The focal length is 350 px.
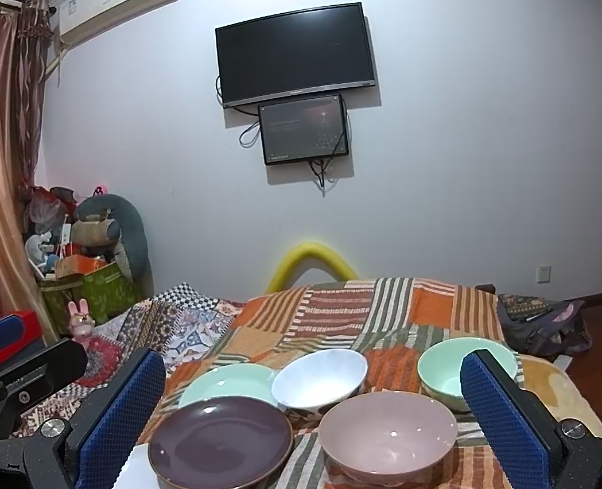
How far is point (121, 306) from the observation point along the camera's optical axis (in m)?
1.64

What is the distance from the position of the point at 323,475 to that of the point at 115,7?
225.2 cm

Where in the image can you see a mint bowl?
[453, 374]

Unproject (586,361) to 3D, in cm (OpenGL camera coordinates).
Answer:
(131.0, -52.9, -117.3)

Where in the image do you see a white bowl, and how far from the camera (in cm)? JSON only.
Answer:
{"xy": [319, 380], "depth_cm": 52.4}

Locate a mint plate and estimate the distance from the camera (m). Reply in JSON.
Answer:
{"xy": [229, 383], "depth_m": 0.571}

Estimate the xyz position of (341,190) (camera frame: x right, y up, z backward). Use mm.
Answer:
(192, 254, -1661)

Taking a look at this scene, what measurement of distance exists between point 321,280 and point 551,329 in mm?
1130

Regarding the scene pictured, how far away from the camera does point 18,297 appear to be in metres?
1.37

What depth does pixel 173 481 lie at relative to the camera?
328 millimetres

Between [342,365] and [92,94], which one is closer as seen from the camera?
[342,365]

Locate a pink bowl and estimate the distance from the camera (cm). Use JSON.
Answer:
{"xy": [387, 434], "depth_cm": 37.8}

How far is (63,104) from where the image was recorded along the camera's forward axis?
1.76 metres

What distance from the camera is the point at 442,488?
0.27 m

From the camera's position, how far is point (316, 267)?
1.75 metres

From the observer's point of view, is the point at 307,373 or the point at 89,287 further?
the point at 89,287

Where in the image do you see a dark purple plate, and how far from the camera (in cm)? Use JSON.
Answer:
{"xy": [221, 443], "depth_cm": 41.3}

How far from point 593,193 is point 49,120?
10.884 ft

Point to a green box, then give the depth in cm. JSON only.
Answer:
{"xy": [92, 288], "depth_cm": 147.4}

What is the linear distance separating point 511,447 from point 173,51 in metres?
2.03

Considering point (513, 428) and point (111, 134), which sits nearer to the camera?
point (513, 428)

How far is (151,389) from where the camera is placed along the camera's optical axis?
0.333ft

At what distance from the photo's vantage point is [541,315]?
1270 millimetres
